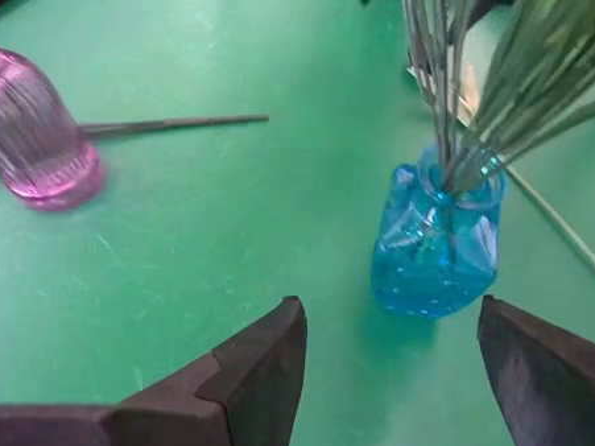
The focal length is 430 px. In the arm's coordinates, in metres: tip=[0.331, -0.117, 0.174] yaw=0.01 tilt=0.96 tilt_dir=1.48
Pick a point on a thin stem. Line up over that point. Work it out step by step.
Thin stem: at (170, 126)
Where the gripper would land: (331, 439)
Gap right in the image ≈ -0.154 m
Gap up in the image ≈ 0.254 m
Image right, in the arm's axes = (cos(yaw), sin(yaw)) = (cos(0.01), sin(0.01)) = (1.000, 0.010)
Image up, in the arm's axes = (-sin(yaw), cos(yaw)) = (-0.010, 1.000)
Move = gap right · image right + gap up · image up = -0.154 · (1.000, 0.010) + 0.254 · (-0.010, 1.000) = (-0.157, 0.252) m
Goal = tip + move = (0.331, -0.117) + (-0.157, 0.252) = (0.174, 0.135) m
Length of the move = √((-0.157)² + 0.252²) = 0.297 m
Lined up to begin with (within 0.02 m)? 0.297 ≥ 0.02, so no
